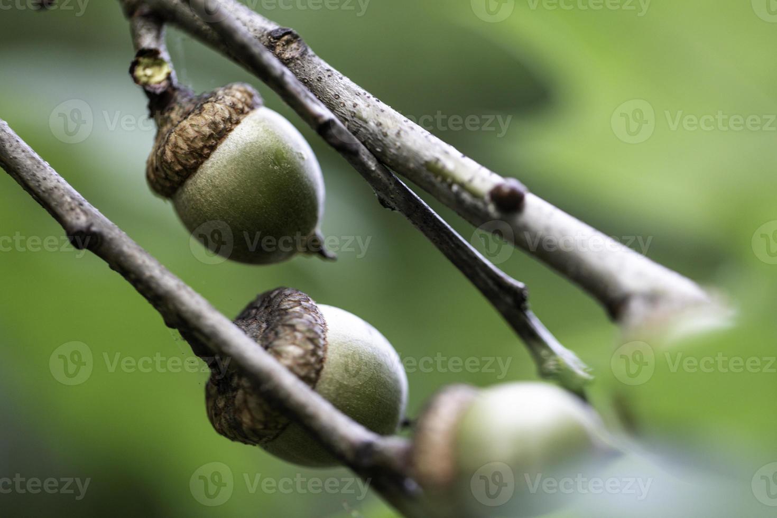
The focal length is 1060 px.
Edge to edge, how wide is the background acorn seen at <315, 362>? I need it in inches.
about 0.7 in

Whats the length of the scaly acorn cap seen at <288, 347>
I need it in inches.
about 0.6 in

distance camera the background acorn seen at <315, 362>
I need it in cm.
about 10.1 cm

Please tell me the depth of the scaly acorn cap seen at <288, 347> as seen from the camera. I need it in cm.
about 10.1 cm

